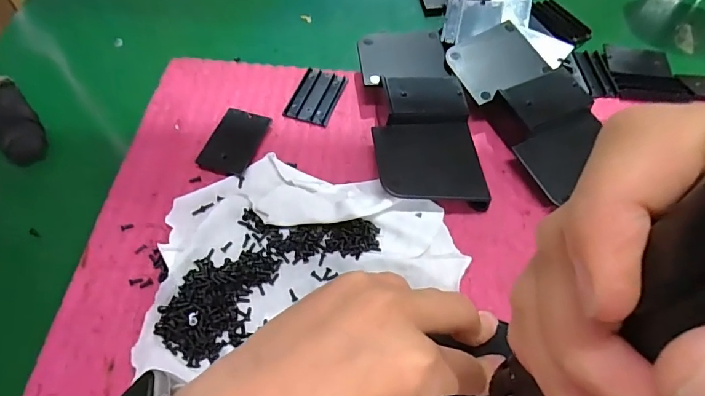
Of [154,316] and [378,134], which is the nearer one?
[154,316]

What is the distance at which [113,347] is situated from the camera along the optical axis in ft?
0.846

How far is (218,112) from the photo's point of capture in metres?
0.350

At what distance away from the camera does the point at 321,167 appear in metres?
0.325

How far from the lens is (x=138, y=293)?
0.275 metres

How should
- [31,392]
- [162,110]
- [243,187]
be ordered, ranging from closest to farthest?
[31,392]
[243,187]
[162,110]

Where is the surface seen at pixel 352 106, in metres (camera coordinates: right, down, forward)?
(0.000, -0.072, 0.356)

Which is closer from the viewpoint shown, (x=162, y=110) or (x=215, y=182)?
(x=215, y=182)

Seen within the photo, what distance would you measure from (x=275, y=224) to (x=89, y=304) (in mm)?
120

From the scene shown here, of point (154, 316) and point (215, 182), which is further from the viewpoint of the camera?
point (215, 182)

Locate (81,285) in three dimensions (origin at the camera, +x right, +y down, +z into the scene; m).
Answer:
(-0.166, 0.054, 0.275)

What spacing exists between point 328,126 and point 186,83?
4.81 inches

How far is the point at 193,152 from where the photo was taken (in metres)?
0.329

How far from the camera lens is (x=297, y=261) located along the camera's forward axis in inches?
11.18

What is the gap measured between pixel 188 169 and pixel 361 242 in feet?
0.446

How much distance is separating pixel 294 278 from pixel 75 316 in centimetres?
13.0

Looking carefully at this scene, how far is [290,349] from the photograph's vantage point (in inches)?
6.92

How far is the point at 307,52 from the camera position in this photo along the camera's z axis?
0.397m

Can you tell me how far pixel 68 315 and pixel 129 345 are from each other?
0.141ft

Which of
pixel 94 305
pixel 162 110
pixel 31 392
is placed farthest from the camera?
pixel 162 110

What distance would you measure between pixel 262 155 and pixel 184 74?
0.108 m

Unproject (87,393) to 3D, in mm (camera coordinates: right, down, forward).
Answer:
(-144, 106, 243)

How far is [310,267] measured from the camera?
28.2cm
